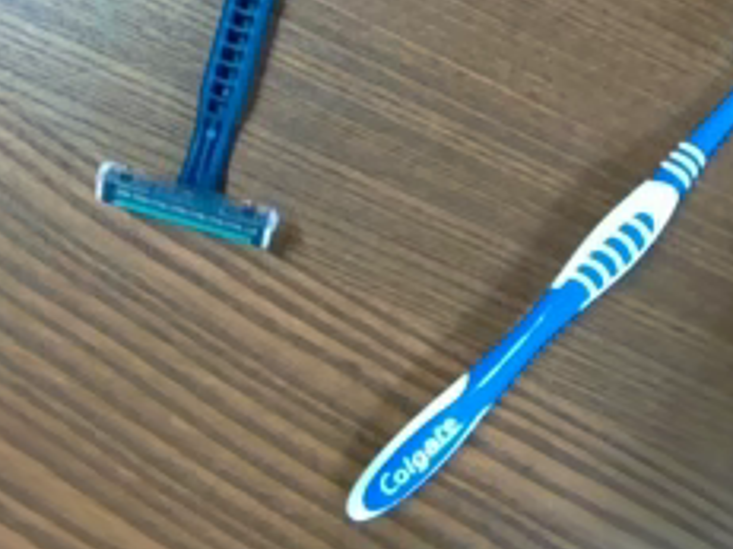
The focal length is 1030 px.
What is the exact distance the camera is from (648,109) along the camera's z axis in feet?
0.856

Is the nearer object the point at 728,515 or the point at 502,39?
the point at 502,39

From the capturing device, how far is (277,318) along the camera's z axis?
0.270 meters

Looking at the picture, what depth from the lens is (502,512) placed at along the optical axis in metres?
0.280

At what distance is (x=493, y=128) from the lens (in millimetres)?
261

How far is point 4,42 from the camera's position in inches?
10.10

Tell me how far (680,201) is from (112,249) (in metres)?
0.147

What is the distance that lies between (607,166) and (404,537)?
0.365 feet

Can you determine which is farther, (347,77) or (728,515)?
(728,515)

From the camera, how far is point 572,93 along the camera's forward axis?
260 millimetres

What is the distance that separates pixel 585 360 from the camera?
273 mm

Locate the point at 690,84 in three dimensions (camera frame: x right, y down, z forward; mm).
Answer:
(84, -49, 260)

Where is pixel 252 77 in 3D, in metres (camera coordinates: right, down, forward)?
(-0.029, -0.050, 0.259)

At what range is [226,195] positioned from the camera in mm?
264

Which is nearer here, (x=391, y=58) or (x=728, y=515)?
(x=391, y=58)

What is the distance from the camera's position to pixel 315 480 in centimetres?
27.8

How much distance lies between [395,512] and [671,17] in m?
0.148

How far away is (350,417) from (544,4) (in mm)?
118

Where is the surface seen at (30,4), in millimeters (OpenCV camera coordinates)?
(-84, -68, 255)

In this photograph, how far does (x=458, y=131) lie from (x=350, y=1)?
1.69 inches

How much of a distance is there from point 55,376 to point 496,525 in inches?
4.79
